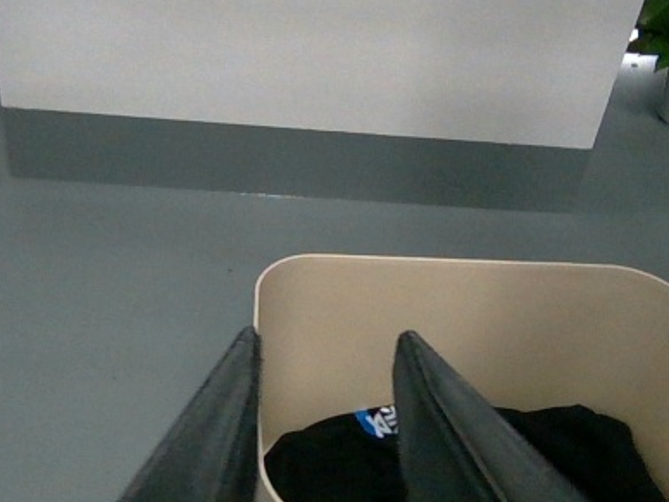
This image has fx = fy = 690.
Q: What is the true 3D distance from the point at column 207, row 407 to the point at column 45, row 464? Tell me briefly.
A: About 25.8 in apart.
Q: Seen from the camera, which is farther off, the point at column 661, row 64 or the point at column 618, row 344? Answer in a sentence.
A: The point at column 661, row 64 is the more distant one.
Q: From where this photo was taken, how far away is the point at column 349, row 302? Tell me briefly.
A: Looks like 24.2 in.
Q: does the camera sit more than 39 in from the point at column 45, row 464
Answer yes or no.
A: no
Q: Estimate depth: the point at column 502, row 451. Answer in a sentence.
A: The depth is 3.0 in.
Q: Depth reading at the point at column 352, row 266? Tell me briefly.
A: 23.2 in.
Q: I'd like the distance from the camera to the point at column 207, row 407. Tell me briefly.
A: Somewhere near 3.1 in.
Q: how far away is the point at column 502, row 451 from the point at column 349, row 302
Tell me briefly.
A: Straight line: 21.2 in.
